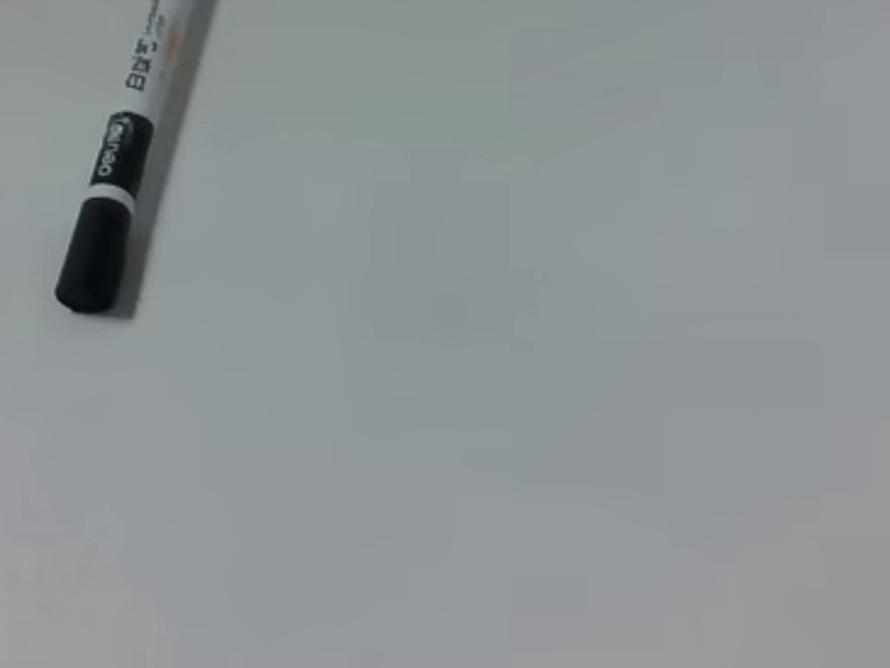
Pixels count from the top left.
(1) On which side, left or right, of the fingers is the pen near 132,118?
Solution: Left
(2) Depth reading at the pen near 132,118?
Solution: 44.3 cm
